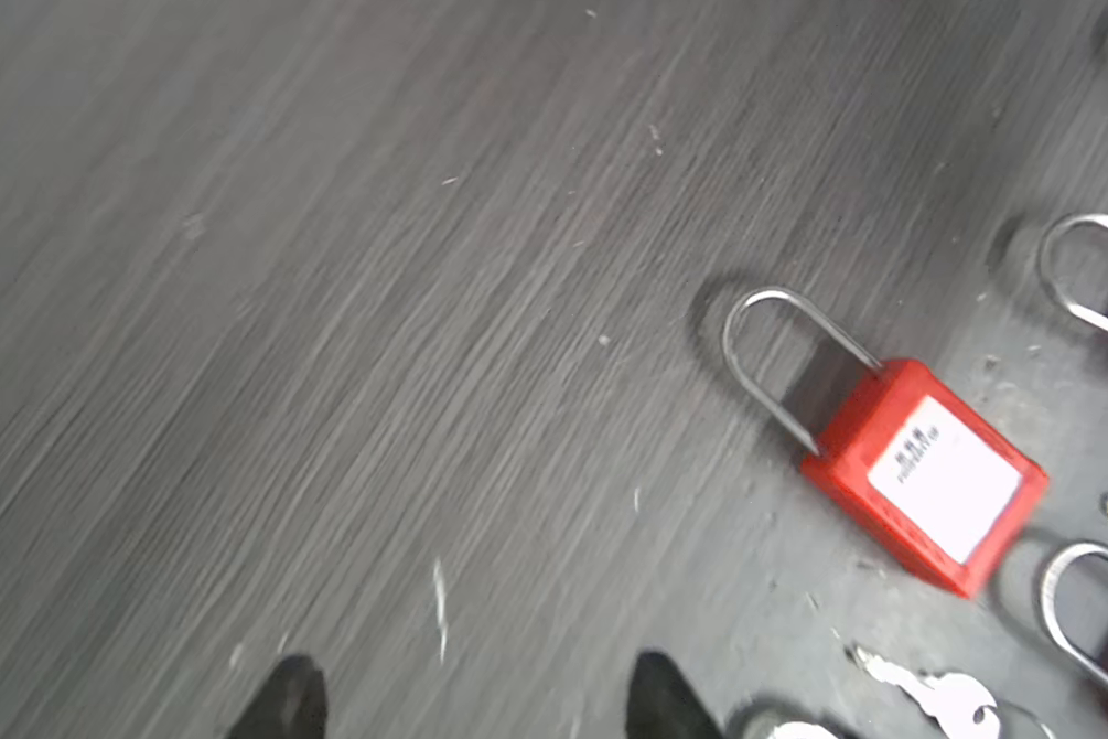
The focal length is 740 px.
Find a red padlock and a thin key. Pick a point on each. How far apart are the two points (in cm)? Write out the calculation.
Red padlock: pixel (922, 471), depth ≈ 19.2 cm
Thin key: pixel (951, 697), depth ≈ 20.1 cm
Gap in the image plane ≈ 6.1 cm
Depth gap = 20.1 - 19.2 = 0.9 cm
Total distance = √(gap in the image plane² + depth gap²) = √(6.1² + 0.9²) = 6.2 cm
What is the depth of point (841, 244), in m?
0.22
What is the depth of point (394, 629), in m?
0.20
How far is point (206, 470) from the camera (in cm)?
21.0
